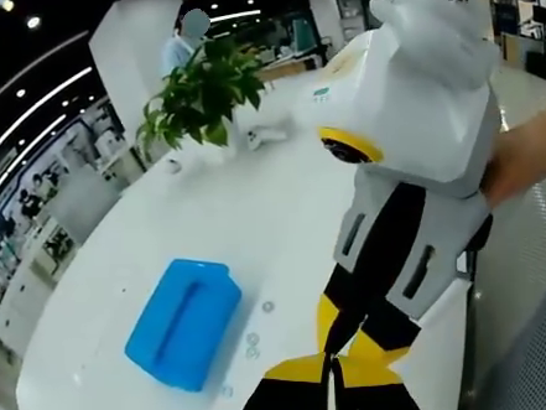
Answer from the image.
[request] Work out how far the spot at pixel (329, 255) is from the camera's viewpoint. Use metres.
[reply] I'd estimate 0.334 m.
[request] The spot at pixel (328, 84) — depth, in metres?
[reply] I'd estimate 0.083 m.
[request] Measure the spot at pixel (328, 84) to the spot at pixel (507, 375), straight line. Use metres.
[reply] ~0.273 m
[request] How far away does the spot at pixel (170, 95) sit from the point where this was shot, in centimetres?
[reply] It's roughly 62.7 cm from the lens.
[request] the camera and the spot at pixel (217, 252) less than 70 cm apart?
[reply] yes
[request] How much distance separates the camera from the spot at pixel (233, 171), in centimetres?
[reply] Its depth is about 66.6 cm.
